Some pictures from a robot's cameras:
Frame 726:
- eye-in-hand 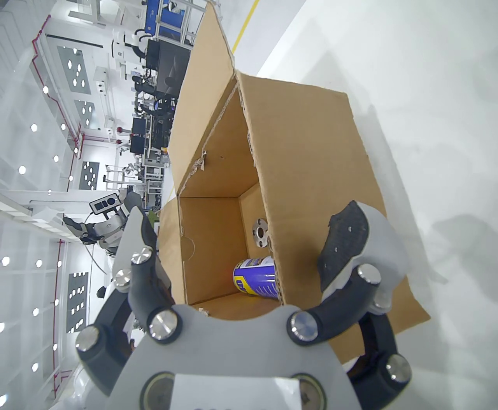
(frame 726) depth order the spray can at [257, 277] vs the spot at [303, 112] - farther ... the spray can at [257, 277]
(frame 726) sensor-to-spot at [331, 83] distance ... 251 mm
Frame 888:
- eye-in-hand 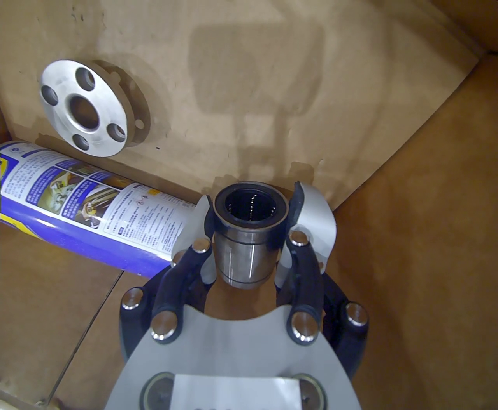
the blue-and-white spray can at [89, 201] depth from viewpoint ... 117 mm
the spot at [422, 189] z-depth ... 85 mm
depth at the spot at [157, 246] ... 119 mm
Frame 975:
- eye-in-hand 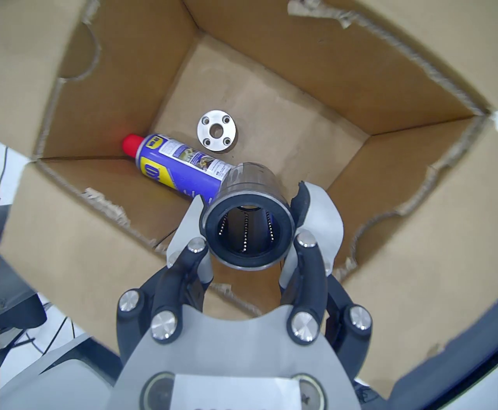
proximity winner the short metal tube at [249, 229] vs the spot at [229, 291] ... the short metal tube at [249, 229]
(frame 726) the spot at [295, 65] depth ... 309 mm
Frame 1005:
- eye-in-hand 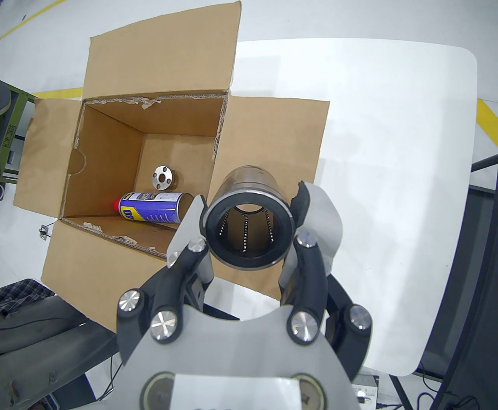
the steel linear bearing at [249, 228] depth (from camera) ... 129 mm
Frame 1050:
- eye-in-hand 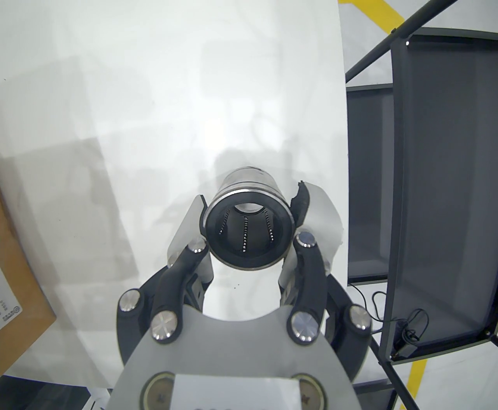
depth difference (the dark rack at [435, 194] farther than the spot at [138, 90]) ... 214 mm
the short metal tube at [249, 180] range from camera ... 109 mm
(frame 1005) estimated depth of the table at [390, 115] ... 312 mm
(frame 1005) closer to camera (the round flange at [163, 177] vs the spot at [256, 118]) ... the spot at [256, 118]
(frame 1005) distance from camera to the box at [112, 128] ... 392 mm
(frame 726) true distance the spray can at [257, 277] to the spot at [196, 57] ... 328 mm
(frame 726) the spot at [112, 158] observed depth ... 5891 mm
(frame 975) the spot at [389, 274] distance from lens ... 137 mm
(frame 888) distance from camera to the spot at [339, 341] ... 60 mm
